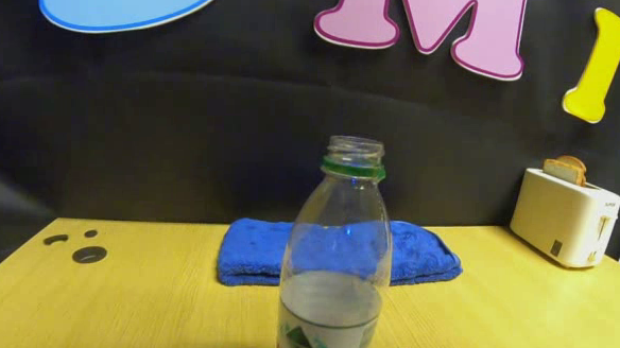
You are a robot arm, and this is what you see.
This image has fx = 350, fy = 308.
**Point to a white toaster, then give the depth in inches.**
(x=566, y=218), 18.9 in

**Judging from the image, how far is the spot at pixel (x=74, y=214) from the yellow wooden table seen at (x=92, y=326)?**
Approx. 11.6 in.

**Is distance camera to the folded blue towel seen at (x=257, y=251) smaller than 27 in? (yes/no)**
Yes.

